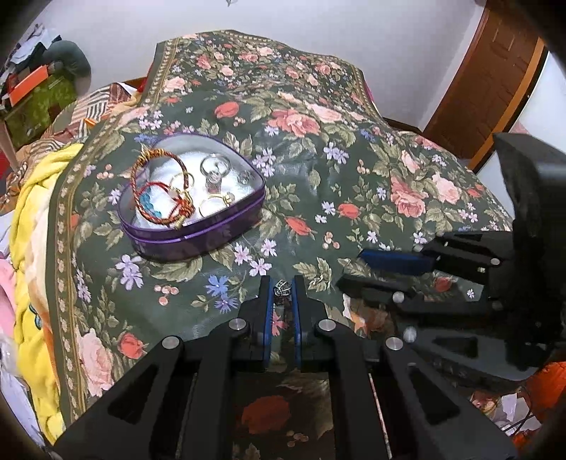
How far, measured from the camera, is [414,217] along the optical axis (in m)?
0.22

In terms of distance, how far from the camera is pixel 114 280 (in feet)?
0.34

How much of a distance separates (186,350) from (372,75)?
194.8 cm

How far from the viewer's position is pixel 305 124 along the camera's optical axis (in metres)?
0.22

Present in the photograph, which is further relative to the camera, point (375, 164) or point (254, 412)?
point (375, 164)

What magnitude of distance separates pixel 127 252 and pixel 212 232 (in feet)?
0.22

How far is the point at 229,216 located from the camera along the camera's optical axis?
0.13m

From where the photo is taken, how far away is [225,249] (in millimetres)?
146

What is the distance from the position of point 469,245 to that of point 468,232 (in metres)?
0.02

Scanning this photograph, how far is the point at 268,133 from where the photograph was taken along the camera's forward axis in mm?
203

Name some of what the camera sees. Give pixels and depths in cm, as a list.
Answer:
- small beaded charm (282, 287): 13.4 cm
- tin (198, 234): 12.1 cm

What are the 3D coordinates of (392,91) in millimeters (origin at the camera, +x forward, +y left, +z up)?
(1480, -962, 1216)

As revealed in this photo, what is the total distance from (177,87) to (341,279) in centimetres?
47.6

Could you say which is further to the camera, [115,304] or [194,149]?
[194,149]

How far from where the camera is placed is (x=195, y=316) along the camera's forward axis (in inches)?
4.30

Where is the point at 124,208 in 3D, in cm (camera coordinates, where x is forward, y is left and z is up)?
(11.1, 10.2, 1.2)

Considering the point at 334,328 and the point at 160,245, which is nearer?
the point at 334,328

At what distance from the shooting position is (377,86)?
1428mm
